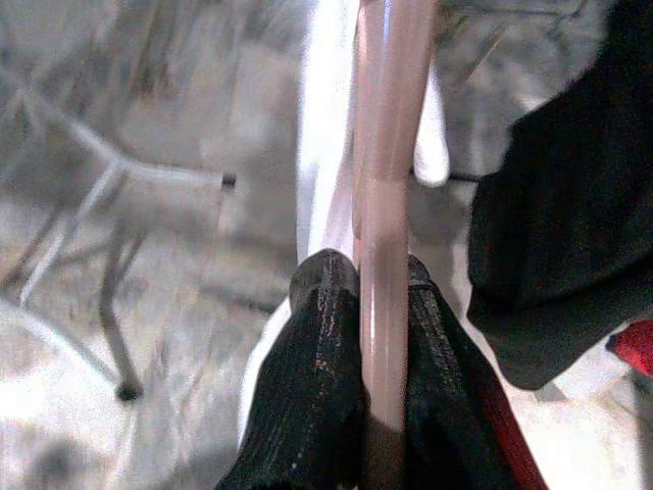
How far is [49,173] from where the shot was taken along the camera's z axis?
954 mm

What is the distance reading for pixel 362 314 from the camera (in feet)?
0.207

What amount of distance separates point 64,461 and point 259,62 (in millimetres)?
971

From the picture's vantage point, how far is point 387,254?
63 millimetres

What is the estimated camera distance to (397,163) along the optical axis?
0.065 m

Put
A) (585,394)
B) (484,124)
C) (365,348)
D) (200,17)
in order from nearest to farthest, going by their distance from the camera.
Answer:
(365,348) < (585,394) < (484,124) < (200,17)

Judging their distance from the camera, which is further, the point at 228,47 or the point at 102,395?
the point at 228,47

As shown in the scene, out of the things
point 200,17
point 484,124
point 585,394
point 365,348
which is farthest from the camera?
point 200,17

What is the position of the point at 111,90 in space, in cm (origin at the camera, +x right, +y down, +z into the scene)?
(-56.7, -39.2, 108.0)

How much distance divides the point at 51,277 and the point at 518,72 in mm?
1135

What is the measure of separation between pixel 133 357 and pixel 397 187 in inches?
32.36

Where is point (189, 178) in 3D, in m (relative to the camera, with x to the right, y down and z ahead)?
(-0.308, -0.138, 0.918)

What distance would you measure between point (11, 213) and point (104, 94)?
378 mm

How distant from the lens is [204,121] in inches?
39.68

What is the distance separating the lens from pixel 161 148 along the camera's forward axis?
3.192 feet

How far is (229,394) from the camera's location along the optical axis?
2.392ft

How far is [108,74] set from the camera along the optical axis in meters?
1.114

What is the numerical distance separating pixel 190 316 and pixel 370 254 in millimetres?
792

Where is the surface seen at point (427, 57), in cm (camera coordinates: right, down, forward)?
(1.4, -2.7, 6.1)

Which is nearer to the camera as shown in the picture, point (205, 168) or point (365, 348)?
point (365, 348)

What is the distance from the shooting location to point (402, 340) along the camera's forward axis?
0.062 metres

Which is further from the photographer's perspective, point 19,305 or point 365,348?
point 19,305

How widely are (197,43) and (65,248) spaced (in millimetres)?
666
